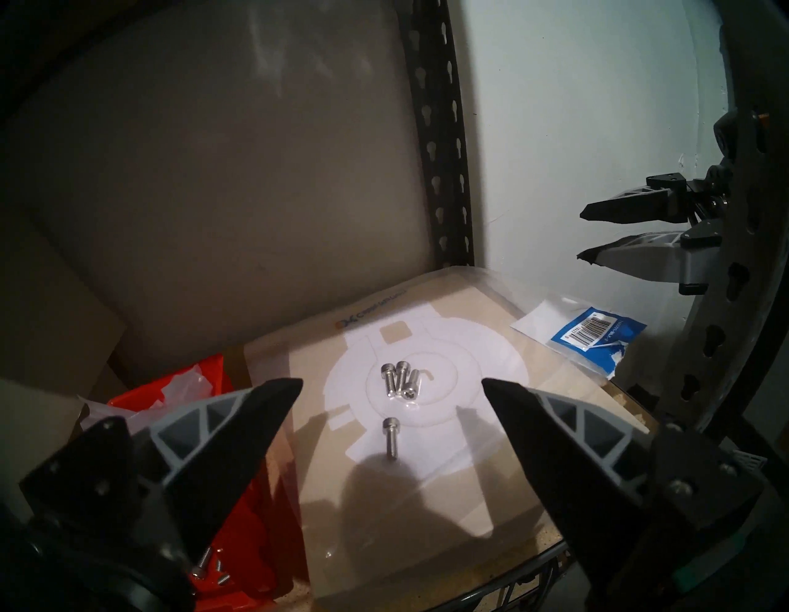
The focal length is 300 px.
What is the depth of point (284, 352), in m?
0.250
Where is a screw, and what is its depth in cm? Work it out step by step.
Pixel: (390, 423)
Edge pixels: (391, 417), (391, 459)
Span in the image = 459 - 417 = 42 px
Physical span ~ 2.3 cm
Distance from the camera = focal length * physical span / span in the image = 300 * 2.3 / 42 = 16.4 cm
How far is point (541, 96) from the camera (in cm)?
34.8
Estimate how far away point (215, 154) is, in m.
0.266
